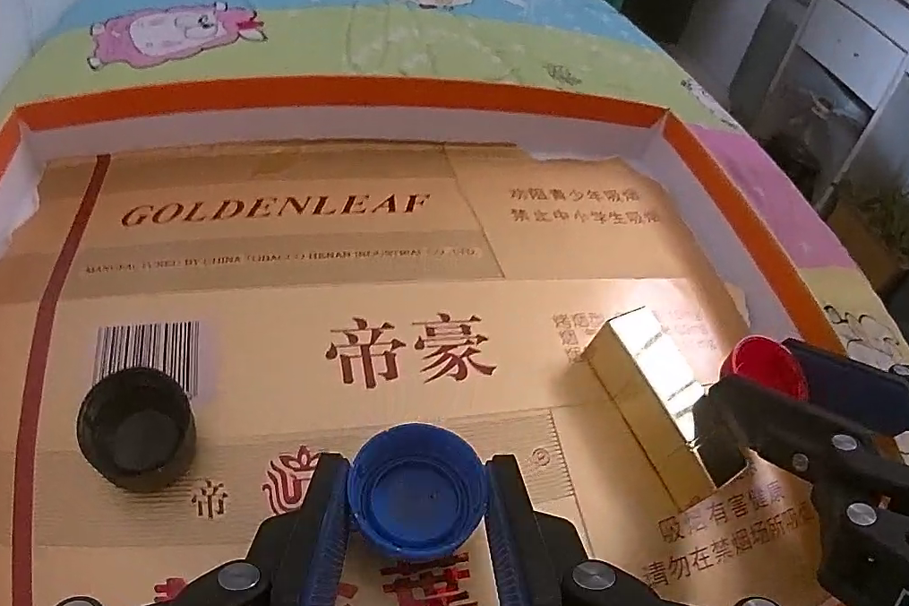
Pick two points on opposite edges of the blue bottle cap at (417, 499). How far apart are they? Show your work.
Real span ≈ 3.1 cm
Edge pixels: (417, 423), (417, 562)
Span in pixels = 562 - 423 = 139 px
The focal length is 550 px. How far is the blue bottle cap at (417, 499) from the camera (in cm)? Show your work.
Distance = focal length · real span / span in pixels = 550 · 3.1 / 139 = 12.3 cm
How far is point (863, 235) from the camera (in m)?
0.952
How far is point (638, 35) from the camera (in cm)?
42.4
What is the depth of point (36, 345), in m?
0.137
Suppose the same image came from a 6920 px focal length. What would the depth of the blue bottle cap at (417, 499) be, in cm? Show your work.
Distance = focal length · real span / span in pixels = 6920 · 3.1 / 139 = 154.3 cm
